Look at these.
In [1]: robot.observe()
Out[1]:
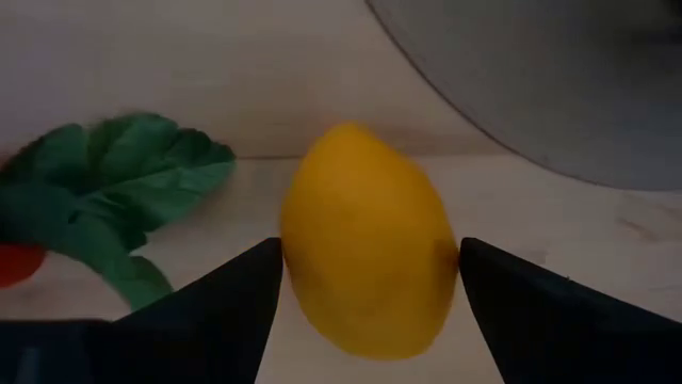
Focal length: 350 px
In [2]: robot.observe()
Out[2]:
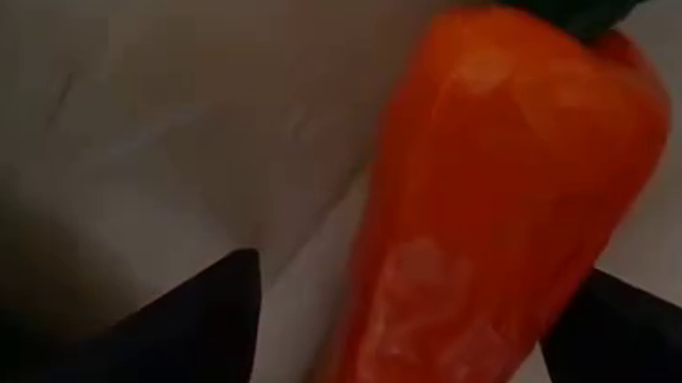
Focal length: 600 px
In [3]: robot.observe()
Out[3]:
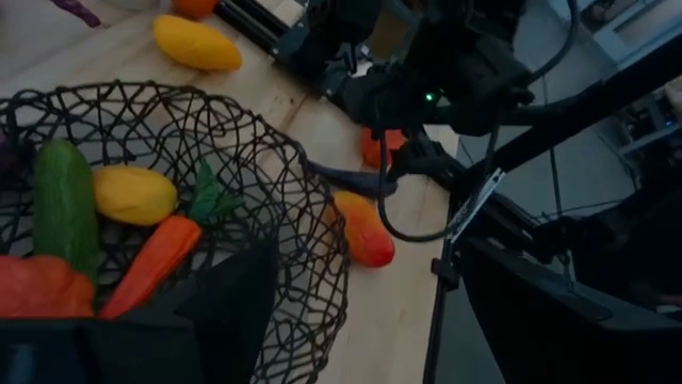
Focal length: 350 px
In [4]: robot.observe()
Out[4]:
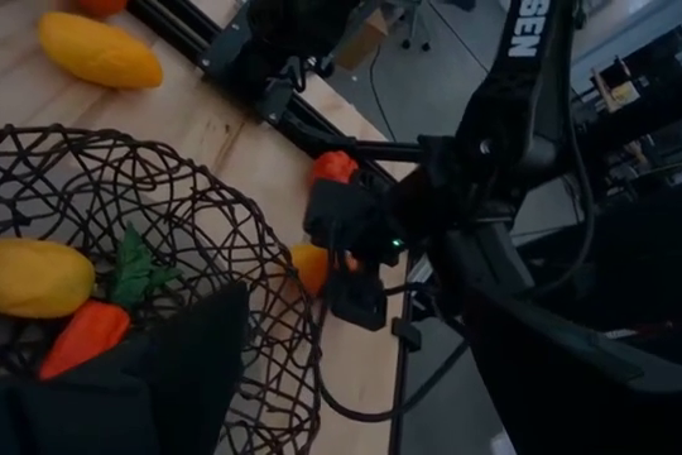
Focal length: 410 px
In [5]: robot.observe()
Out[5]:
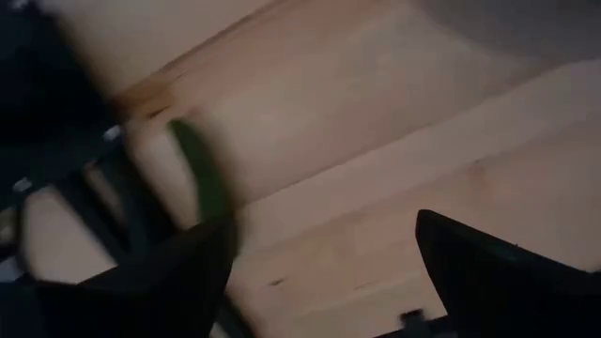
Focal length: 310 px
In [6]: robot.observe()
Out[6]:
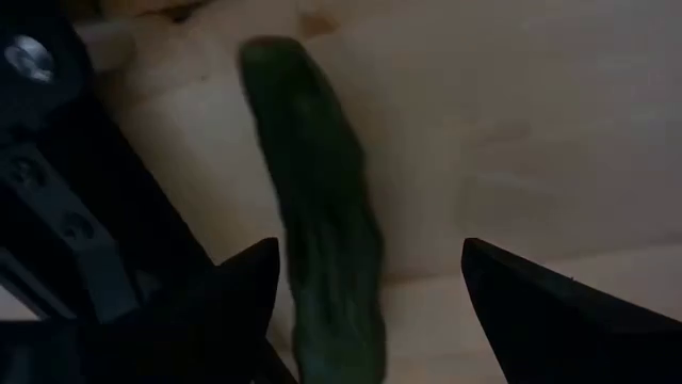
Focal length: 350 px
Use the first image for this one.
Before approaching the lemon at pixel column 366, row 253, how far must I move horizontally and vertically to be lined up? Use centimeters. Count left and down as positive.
(0.3, -0.6)
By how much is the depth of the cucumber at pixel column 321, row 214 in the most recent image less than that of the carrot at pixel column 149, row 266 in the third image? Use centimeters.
20.5
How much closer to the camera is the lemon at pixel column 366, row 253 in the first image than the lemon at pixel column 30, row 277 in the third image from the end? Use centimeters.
16.9
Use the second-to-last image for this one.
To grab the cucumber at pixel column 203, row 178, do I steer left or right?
left
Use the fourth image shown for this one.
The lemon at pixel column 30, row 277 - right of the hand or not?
no
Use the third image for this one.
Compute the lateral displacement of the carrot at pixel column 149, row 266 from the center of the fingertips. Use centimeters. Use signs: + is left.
18.5
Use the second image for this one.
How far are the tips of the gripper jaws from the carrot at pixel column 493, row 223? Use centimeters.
4.0
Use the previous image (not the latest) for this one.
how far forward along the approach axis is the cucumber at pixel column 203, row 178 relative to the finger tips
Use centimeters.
15.6
